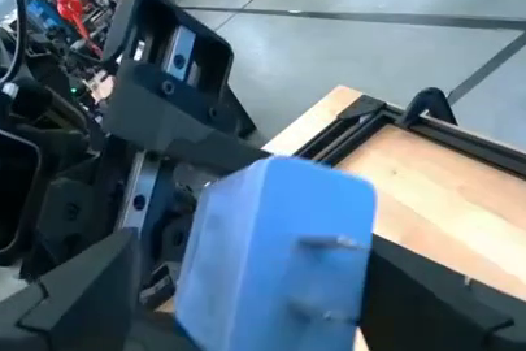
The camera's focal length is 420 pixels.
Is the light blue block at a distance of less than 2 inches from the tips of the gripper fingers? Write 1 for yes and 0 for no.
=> 1
